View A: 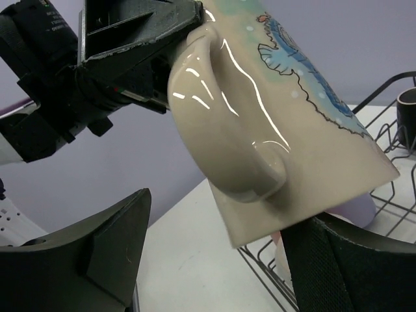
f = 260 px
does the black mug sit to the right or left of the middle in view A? right
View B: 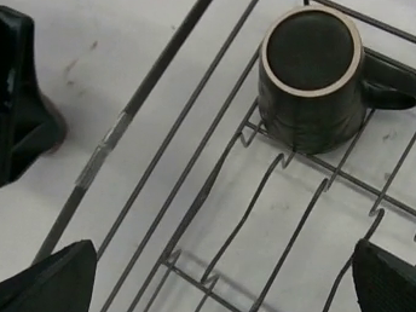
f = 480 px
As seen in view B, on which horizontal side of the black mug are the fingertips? left
